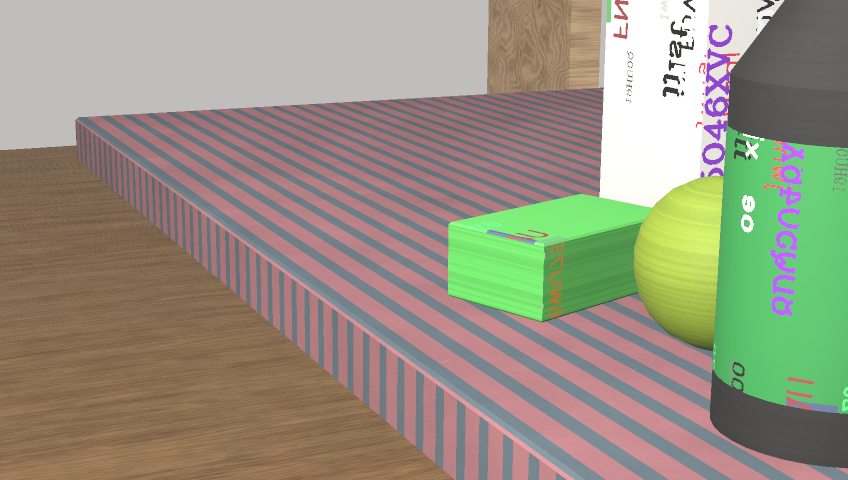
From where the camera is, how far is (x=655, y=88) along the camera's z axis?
555mm

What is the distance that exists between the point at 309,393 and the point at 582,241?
1.92m

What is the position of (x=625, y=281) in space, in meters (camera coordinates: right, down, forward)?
(0.074, 0.015, 0.514)

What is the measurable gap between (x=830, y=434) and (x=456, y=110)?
2.039 ft

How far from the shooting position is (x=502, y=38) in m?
3.07

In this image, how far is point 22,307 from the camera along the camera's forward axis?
2.86m

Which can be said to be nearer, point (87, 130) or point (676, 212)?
point (676, 212)

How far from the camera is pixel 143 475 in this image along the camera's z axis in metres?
2.04

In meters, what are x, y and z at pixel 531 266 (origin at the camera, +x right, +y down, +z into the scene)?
(0.037, 0.009, 0.484)

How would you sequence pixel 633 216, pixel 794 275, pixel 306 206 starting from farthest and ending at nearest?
1. pixel 306 206
2. pixel 633 216
3. pixel 794 275

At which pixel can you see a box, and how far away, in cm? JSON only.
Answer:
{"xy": [546, 256], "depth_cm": 48.0}

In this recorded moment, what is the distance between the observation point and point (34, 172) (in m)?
4.23

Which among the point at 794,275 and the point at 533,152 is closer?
the point at 794,275

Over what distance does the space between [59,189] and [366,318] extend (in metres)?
3.66

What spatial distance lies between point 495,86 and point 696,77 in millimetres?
2605

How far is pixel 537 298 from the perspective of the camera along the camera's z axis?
0.48 m

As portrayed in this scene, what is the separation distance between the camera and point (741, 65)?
36.9cm

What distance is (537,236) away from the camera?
48.9 cm
